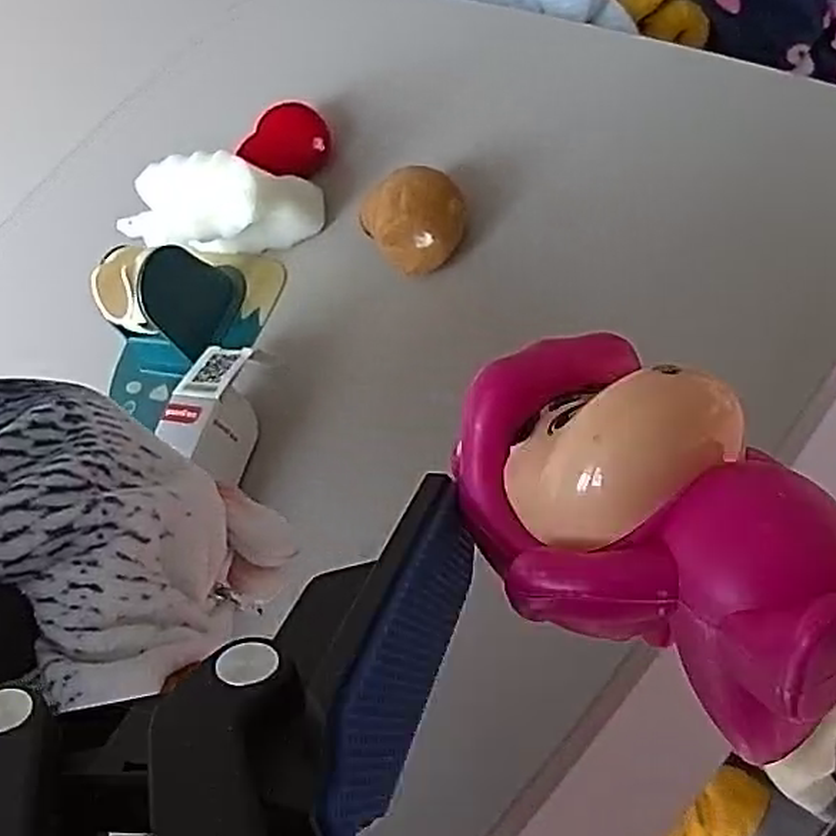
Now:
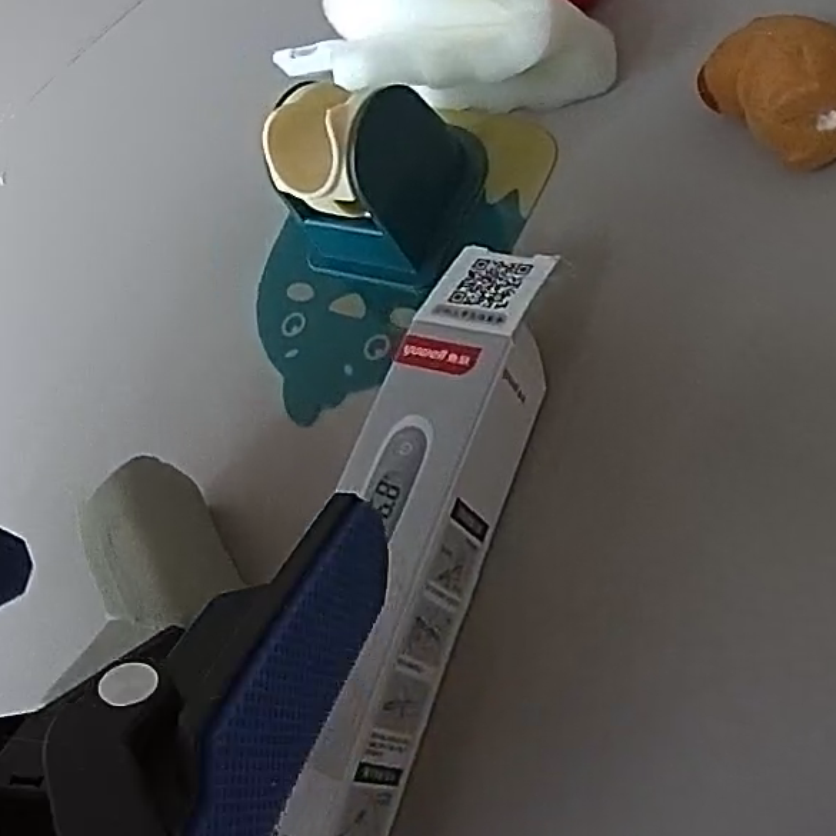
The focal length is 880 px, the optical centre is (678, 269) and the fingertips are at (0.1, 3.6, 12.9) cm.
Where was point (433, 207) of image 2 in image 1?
[207, 323]
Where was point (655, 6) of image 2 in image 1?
[360, 163]
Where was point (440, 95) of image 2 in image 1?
[205, 247]
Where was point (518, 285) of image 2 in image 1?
[228, 367]
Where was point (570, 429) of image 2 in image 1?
[270, 459]
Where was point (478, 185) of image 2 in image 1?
[238, 305]
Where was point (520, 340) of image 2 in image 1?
[228, 402]
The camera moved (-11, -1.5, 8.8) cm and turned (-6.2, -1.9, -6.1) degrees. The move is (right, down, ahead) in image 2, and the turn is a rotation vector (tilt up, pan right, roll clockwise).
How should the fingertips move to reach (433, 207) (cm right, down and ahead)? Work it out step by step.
In image 1: (207, 323)
Lens distortion: too large to triangulate
Estimated depth ≈ 22.7 cm
Right of the camera ≈ -6.5 cm
Down from the camera ≈ -1.6 cm
Offset = (right, down, depth) - fingertips = (-6.5, -1.6, 22.7) - (0.1, 3.6, 12.9) = (-6.6, -5.2, 9.8) cm
Between the fingers? no
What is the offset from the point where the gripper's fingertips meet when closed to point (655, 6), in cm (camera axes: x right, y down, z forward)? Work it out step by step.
In image 1: (360, 163)
Lens distortion: too large to triangulate
Estimated depth ≈ 27.1 cm
Right of the camera ≈ -0.7 cm
Down from the camera ≈ -8.4 cm
Offset = (right, down, depth) - fingertips = (-0.7, -8.4, 27.1) - (0.1, 3.6, 12.9) = (-0.8, -12.0, 14.2) cm
Between the fingers? no
